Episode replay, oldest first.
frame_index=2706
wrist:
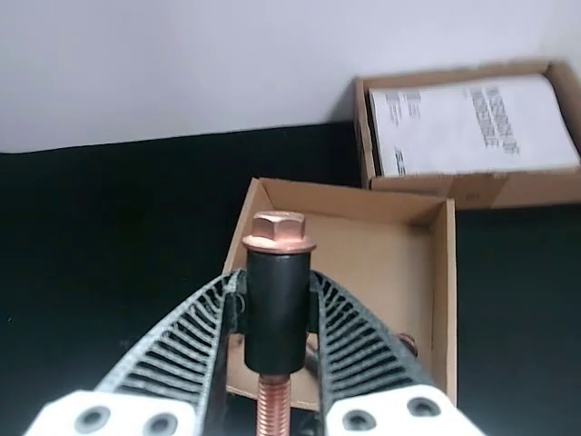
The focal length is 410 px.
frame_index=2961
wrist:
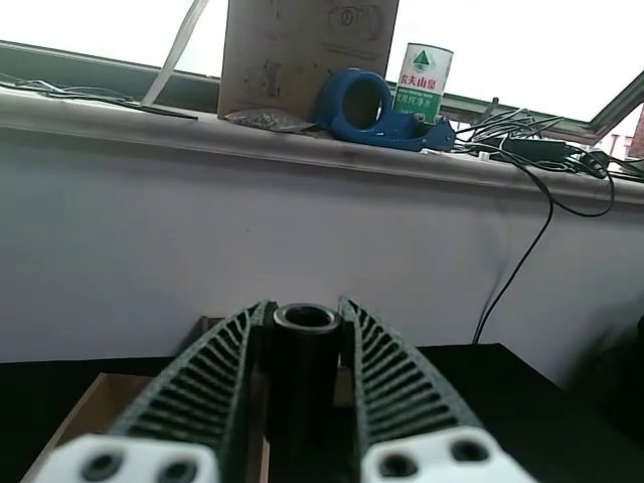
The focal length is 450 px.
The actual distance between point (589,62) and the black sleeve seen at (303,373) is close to 1150 millimetres.
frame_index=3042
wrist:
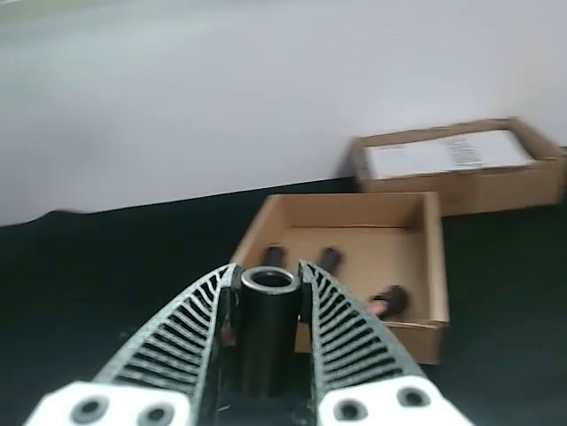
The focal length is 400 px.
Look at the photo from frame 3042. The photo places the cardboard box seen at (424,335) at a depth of 247 millimetres.
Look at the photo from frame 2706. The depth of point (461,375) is 274 millimetres.
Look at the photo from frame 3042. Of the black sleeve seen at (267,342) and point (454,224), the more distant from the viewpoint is point (454,224).
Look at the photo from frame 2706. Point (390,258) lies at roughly 321 millimetres from the camera.
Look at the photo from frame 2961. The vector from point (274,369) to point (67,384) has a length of 423 millimetres.
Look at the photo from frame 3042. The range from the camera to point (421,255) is 350 millimetres.
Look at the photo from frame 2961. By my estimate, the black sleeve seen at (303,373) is 123 millimetres from the camera.
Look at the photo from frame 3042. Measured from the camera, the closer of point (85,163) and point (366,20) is point (366,20).
